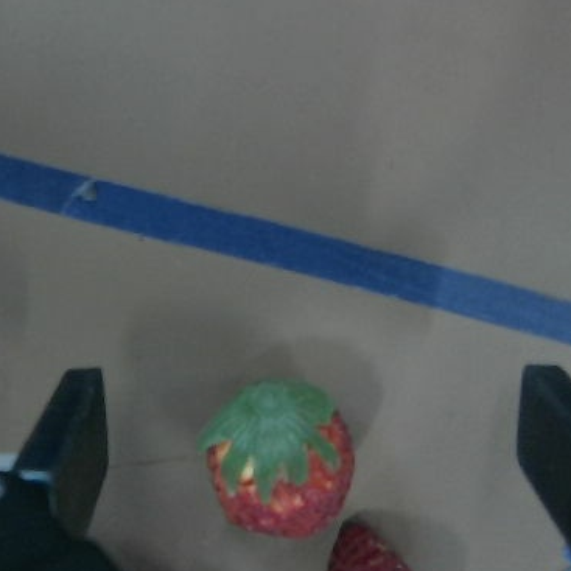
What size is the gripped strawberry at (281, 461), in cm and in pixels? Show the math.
Real size ≈ 3.1 cm
Edge pixels: (253, 384), (309, 535)
Apparent size = √((309 - 253)² + (535 - 384)²) = 161 px
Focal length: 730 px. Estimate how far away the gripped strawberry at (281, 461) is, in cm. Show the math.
Distance = focal length · real size / apparent size = 730 · 3.1 / 161 = 14.1 cm
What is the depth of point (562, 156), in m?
0.144
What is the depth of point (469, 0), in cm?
13.4
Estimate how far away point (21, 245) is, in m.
0.151
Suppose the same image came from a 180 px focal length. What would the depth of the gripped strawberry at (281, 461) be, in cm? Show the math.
Distance = focal length · real size / apparent size = 180 · 3.1 / 161 = 3.5 cm
